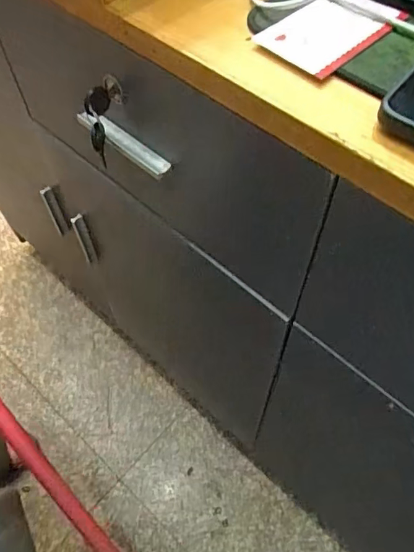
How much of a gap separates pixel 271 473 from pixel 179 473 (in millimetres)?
187

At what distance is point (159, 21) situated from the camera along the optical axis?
0.292m

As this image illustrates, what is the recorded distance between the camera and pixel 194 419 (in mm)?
1013

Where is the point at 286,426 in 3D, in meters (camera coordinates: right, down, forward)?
(0.164, 0.310, 0.963)

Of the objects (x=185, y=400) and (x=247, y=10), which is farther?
(x=185, y=400)

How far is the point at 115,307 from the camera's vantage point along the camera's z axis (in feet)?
3.222

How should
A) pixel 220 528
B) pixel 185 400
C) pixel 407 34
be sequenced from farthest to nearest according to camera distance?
pixel 185 400 → pixel 220 528 → pixel 407 34

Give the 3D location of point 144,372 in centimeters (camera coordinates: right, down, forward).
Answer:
(-14.2, 22.0, 107.8)

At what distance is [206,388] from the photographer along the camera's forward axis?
0.991 m

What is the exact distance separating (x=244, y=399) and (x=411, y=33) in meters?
0.805

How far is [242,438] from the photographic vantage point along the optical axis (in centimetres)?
98.4

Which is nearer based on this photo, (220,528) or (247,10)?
(247,10)

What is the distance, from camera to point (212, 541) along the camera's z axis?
0.895m

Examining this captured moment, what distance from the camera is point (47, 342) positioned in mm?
1122

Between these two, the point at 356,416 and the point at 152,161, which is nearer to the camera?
the point at 152,161

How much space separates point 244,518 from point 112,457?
289 mm

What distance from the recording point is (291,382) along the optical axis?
94.7 cm

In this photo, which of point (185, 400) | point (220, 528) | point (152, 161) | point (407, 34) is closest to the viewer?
point (407, 34)

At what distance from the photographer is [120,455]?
0.975 m

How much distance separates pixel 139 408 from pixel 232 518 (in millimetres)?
287

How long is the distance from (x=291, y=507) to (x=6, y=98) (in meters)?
0.859

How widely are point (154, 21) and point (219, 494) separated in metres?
0.876

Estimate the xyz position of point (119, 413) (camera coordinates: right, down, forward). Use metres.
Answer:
(-0.188, 0.296, 1.017)
